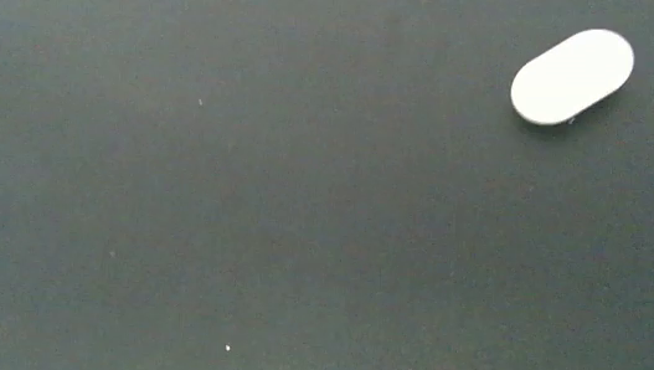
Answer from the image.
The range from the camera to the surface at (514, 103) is 32 cm.
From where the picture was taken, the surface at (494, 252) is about 28 cm away.
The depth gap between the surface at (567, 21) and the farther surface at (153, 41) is 10 cm.
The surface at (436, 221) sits 30 cm from the camera.
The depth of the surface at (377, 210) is 31 cm.
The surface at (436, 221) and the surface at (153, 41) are 28 cm apart.
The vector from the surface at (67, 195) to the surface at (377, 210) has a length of 23 cm.
